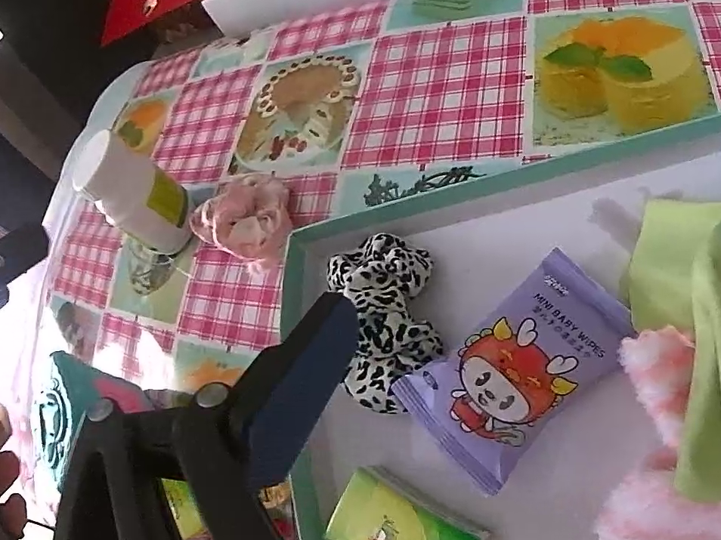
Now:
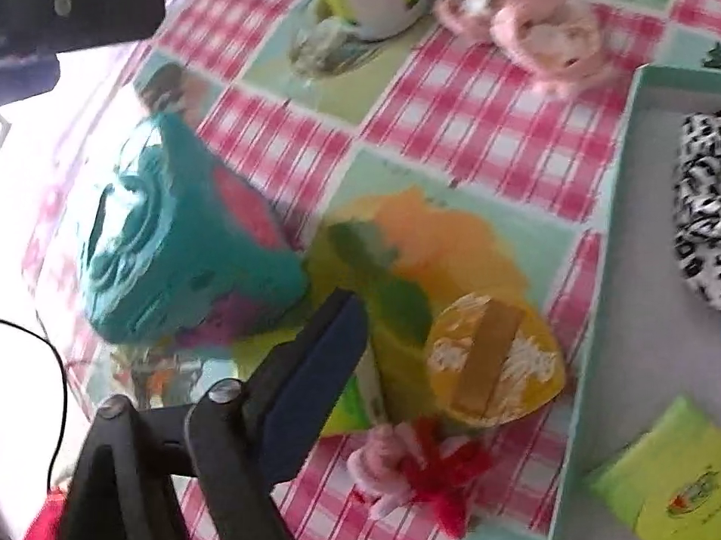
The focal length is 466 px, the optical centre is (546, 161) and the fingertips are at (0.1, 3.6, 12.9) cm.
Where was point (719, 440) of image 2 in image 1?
[386, 497]
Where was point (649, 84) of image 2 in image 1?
[305, 242]
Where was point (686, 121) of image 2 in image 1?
[328, 263]
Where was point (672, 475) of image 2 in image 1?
[364, 525]
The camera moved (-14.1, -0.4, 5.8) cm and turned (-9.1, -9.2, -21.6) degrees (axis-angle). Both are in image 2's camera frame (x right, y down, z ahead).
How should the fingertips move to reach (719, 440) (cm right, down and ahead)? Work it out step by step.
Match in image 1: (386, 497)
Lens distortion: too large to triangulate
Depth by eye: about 12.4 cm
Right of the camera: about 5.6 cm
Down from the camera: about 9.1 cm
From the fingertips = (right, down, depth) - fingertips = (5.6, 9.1, 12.4) - (0.1, 3.6, 12.9) = (5.5, 5.5, -0.5) cm
Between the fingers? no
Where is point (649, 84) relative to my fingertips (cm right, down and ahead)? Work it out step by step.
Match in image 1: (305, 242)
Lens distortion: too large to triangulate
Depth by eye: about 19.3 cm
Right of the camera: about 4.4 cm
Down from the camera: about -3.3 cm
From the fingertips = (right, down, depth) - fingertips = (4.4, -3.3, 19.3) - (0.1, 3.6, 12.9) = (4.3, -6.9, 6.4) cm
Between the fingers? no
